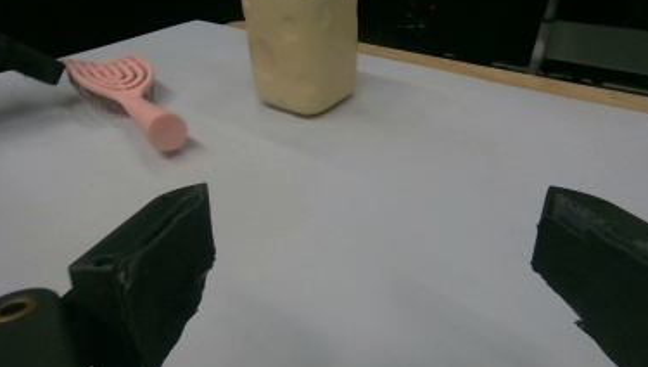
the surface at x=420, y=352 distance from the surface at x=256, y=364: 74 mm
the surface at x=108, y=49 → the surface at x=47, y=220 length: 399 mm
viewer distance to the surface at x=12, y=96: 430 mm
the surface at x=256, y=364 distance from viewpoint: 169 mm
camera depth of the surface at x=420, y=352: 169 mm
the surface at x=501, y=73 depth estimate: 481 mm
the surface at x=73, y=99 depth estimate: 414 mm
